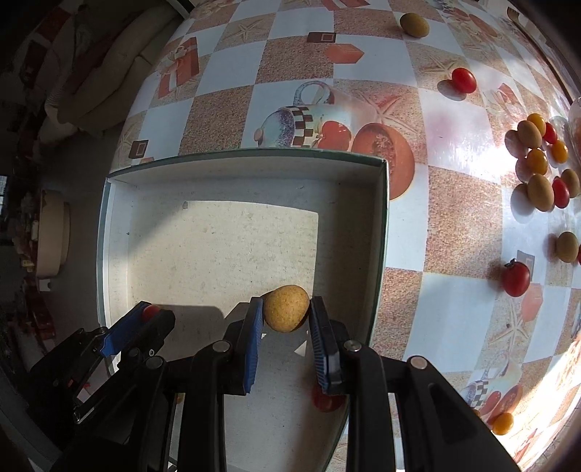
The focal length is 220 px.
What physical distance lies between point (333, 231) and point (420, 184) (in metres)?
0.06

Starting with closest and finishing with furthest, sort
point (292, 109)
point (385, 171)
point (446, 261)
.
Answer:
point (385, 171) < point (446, 261) < point (292, 109)

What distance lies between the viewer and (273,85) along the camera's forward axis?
141mm

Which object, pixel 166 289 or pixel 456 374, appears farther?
pixel 166 289

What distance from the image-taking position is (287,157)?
4.14 inches

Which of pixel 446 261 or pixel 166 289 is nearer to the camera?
pixel 446 261

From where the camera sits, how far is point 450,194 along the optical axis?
10.7 centimetres

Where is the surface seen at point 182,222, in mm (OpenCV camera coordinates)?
(-76, -19, 154)

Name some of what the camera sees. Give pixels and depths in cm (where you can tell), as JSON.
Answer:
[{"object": "red tomato", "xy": [515, 278]}, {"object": "tan round fruit", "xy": [286, 308], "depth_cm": 11.5}]

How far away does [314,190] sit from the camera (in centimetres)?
12.9

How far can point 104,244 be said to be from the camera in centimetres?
14.8

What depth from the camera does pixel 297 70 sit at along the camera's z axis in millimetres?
135

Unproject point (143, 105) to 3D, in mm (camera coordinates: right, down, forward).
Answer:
(-160, -161, 176)

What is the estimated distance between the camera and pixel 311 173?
0.12m

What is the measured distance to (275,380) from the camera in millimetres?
133

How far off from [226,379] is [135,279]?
157 millimetres

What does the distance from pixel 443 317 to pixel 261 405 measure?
14.1 cm

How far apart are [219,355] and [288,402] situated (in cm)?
9.5
